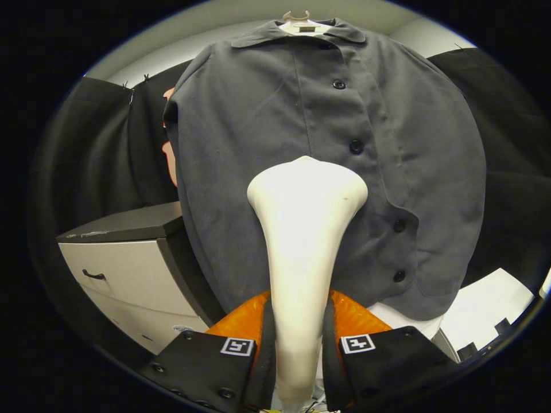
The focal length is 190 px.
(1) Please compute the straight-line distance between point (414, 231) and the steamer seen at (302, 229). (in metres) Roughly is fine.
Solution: 0.15
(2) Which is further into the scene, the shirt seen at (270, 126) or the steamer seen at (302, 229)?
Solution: shirt
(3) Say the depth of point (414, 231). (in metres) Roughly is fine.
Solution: 0.17
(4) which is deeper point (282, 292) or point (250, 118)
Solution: point (250, 118)
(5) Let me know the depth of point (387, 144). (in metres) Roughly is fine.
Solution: 0.17
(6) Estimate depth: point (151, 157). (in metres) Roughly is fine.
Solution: 0.90
